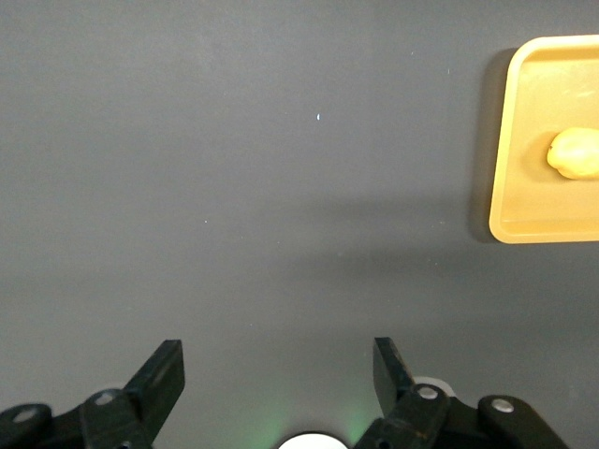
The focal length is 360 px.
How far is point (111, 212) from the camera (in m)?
0.526
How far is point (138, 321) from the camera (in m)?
0.579
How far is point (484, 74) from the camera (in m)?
0.467
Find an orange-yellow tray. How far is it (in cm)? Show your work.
Position in the image: (552, 88)
Opposite edges: (544, 37), (544, 241)
Size in the image = 241 − 37 = 204 px
Real size ≈ 26.4 cm
Distance = focal length × real size ÷ size in the image = 360 × 26.4 ÷ 204 = 46.6 cm
